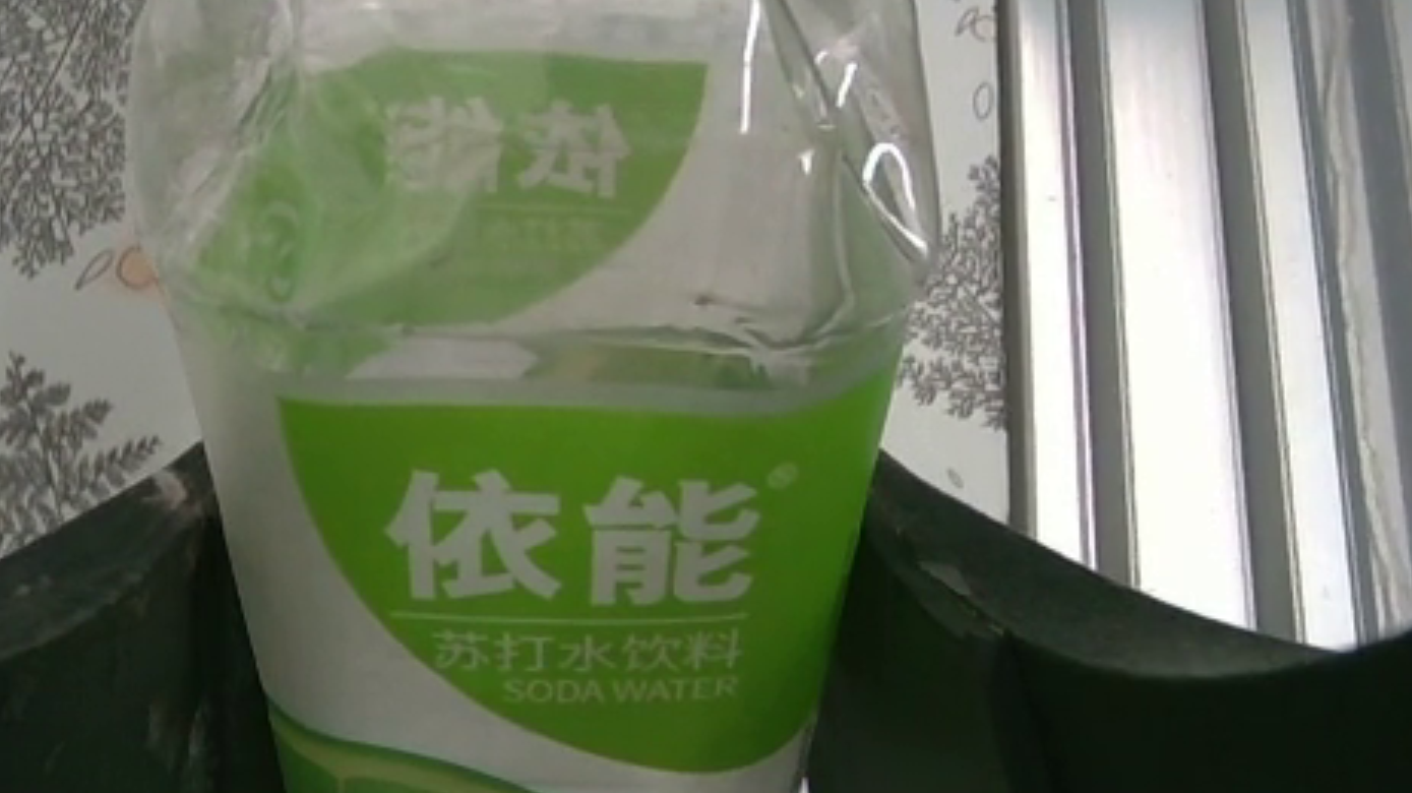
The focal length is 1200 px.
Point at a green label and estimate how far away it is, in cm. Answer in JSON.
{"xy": [620, 574], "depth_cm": 8.6}
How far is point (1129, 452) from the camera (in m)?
0.224
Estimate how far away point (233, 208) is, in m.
0.080
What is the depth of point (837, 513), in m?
0.089
